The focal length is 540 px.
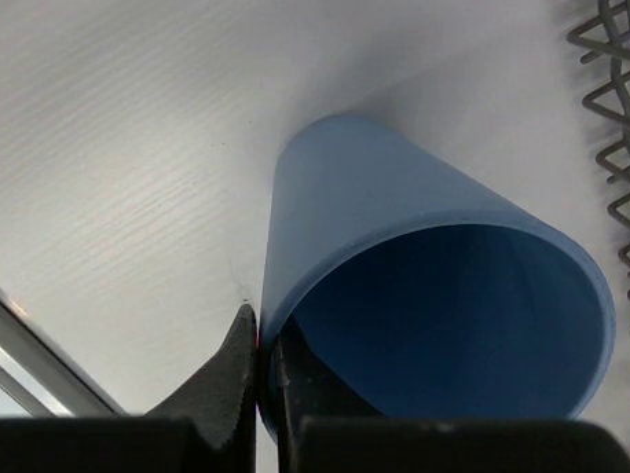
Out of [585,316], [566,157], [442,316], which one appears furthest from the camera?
[566,157]

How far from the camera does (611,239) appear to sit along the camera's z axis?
0.906ft

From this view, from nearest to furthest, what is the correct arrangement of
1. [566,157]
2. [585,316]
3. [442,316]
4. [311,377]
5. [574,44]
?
[311,377]
[585,316]
[442,316]
[574,44]
[566,157]

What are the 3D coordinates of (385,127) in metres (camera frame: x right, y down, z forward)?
(0.027, -0.042, 0.210)

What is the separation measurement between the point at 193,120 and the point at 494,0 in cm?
12.7

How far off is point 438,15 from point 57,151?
163 mm

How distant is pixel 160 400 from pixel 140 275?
0.265 feet

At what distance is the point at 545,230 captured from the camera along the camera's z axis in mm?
113

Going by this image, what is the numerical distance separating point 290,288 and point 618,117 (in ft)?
0.595

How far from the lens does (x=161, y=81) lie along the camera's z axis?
0.684ft

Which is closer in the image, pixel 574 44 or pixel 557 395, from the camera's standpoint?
pixel 557 395

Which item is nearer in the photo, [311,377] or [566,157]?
[311,377]

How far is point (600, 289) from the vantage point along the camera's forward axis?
0.120 meters

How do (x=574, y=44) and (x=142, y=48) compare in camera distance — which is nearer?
(x=142, y=48)

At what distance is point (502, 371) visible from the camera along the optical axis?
15.6cm

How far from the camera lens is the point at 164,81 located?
0.209m

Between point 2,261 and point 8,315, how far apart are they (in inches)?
1.20

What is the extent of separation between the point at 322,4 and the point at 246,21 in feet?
0.096

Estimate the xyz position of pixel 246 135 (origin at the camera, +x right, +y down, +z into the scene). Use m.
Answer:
(-0.029, -0.042, 0.224)

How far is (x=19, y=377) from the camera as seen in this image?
26.3 centimetres

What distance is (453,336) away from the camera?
0.177 metres

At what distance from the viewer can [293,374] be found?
95 millimetres

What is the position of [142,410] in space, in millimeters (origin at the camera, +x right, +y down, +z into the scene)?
(-95, 96, 288)
